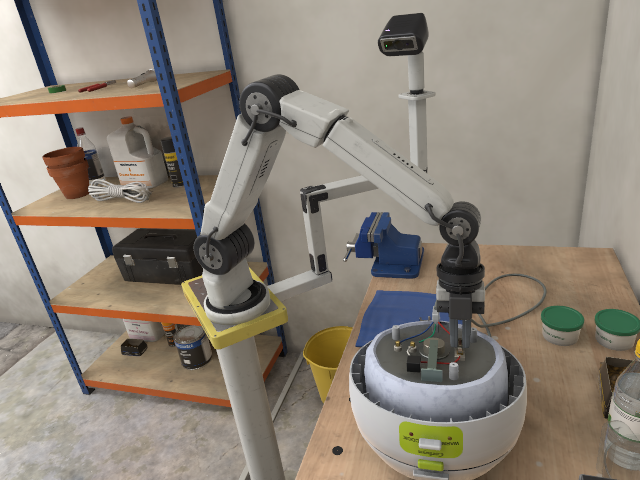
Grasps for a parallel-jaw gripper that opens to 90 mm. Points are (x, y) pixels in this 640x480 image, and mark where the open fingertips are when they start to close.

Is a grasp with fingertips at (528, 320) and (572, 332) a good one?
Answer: No

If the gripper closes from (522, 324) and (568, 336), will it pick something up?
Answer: No

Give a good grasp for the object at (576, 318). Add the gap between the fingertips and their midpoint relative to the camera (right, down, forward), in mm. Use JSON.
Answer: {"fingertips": [[537, 325], [585, 333]], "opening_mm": 90, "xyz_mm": [500, 186, 1016]}

